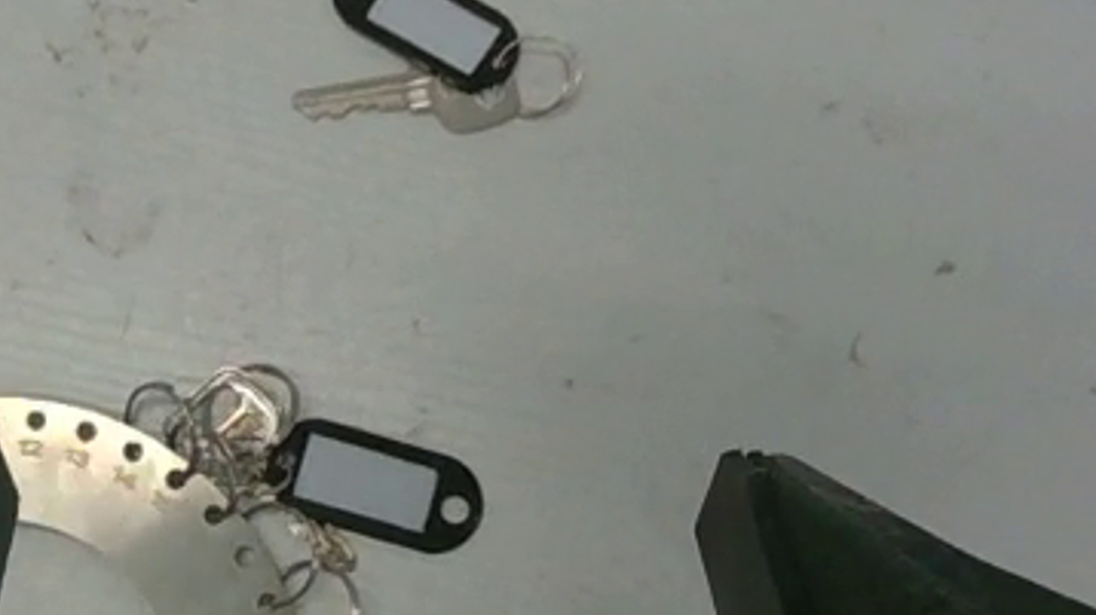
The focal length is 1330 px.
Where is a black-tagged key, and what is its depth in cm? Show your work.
Pixel: (393, 491)
Edge pixels: (274, 454), (479, 519)
Span in pixels = sqrt((479 - 274)^2 + (519 - 454)^2) = 215 px
Actual span: about 4.8 cm
Depth = focal length * actual span / span in pixels = 1330 * 4.8 / 215 = 29.7 cm
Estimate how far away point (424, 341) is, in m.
0.31
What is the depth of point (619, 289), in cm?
30.7
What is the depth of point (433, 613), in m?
0.29
